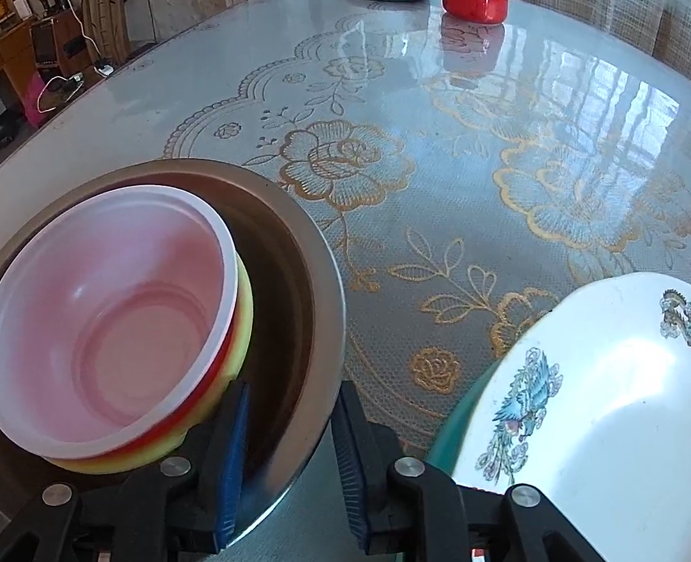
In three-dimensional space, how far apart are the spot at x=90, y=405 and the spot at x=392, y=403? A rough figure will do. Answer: 0.13 m
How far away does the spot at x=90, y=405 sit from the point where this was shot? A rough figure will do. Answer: 0.14 m
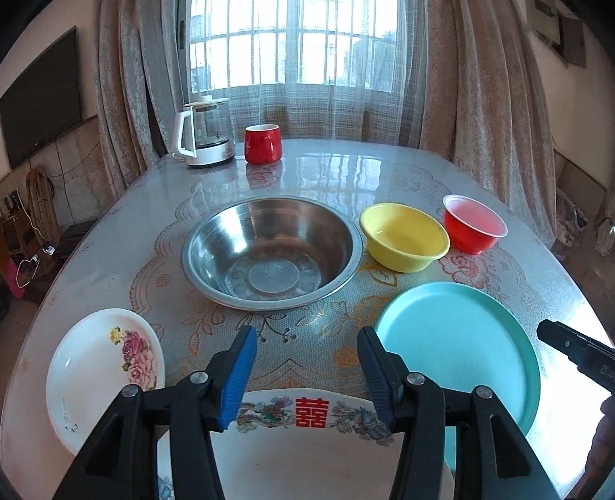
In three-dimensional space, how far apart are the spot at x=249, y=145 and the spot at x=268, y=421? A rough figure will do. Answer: 0.54 m
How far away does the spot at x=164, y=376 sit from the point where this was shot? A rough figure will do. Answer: 0.14 m
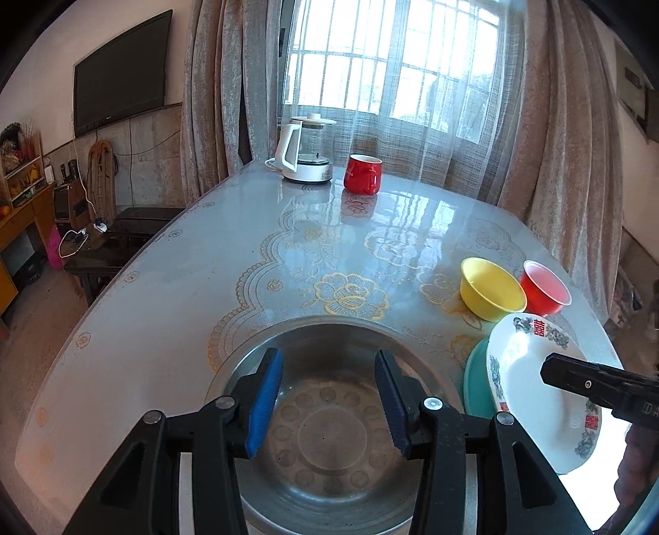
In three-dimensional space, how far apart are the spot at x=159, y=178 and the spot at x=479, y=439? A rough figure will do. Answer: 1.65 m
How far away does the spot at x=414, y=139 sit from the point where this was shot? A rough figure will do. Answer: 0.88 m
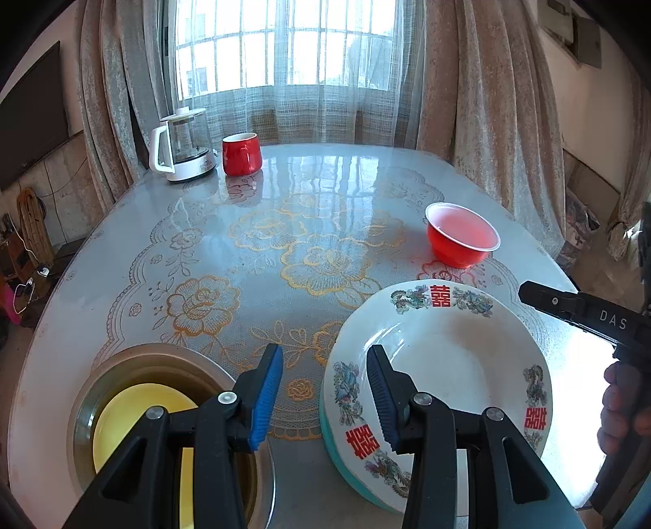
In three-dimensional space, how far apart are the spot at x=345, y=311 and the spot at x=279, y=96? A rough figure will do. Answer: 0.95 m
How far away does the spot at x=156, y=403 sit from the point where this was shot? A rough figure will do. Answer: 0.14 m
